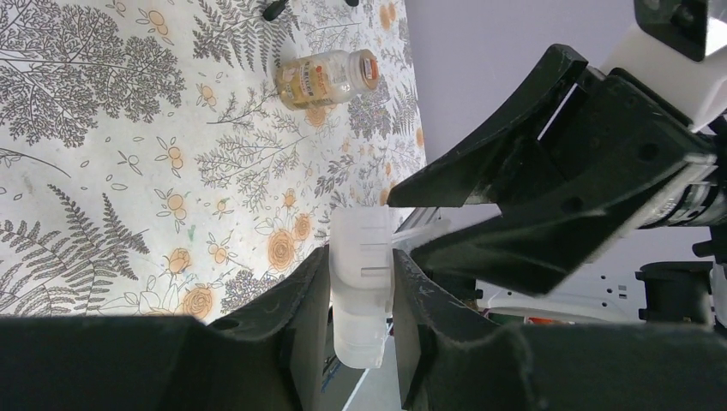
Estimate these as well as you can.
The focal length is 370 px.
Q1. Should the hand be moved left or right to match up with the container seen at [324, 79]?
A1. Left

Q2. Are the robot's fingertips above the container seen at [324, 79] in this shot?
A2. No

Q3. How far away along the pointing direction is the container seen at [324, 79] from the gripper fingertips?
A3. 23.7 cm

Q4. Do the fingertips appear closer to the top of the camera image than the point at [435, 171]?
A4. No

